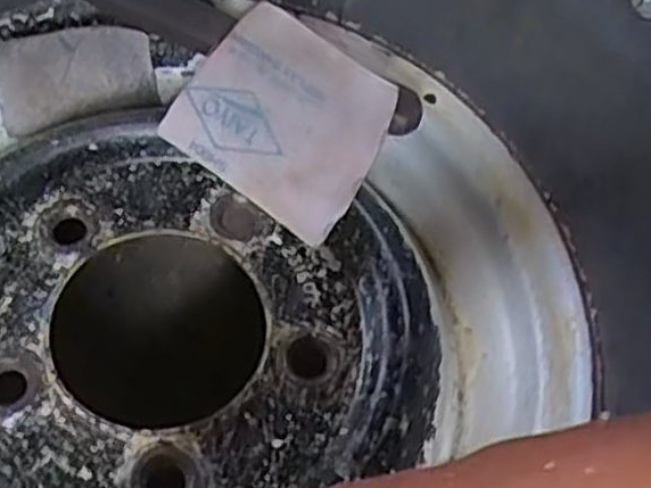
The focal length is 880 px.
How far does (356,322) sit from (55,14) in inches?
10.72

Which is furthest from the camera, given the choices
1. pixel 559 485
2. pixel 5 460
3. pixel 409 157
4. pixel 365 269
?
pixel 409 157

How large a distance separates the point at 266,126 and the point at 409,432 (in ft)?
0.632

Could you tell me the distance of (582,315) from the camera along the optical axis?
1.527ft

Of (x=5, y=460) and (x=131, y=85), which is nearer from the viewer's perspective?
(x=5, y=460)

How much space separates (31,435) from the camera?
43.3cm

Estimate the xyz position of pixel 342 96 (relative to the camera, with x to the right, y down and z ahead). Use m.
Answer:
(0.009, -0.085, 0.504)

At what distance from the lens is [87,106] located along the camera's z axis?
56.5cm

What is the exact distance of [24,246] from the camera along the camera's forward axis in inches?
19.11

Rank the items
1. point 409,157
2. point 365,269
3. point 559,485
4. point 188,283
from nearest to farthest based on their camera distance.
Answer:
point 559,485, point 365,269, point 409,157, point 188,283

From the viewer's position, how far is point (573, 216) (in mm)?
483

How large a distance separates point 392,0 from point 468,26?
58 mm

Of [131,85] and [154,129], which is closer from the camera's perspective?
[154,129]

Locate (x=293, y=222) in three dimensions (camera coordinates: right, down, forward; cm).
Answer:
(-1.9, -1.2, 50.2)

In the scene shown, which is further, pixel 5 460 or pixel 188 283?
pixel 188 283

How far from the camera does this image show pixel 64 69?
21.46 inches

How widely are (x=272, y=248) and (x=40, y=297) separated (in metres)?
0.131

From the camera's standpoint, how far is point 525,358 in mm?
475

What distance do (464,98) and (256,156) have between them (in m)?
0.129

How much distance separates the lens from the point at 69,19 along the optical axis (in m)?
0.547

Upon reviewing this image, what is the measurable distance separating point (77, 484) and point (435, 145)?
0.281 meters

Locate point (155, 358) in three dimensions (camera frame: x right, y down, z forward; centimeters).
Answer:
(-12.5, 8.5, 64.3)

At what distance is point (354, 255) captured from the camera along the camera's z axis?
1.609 feet
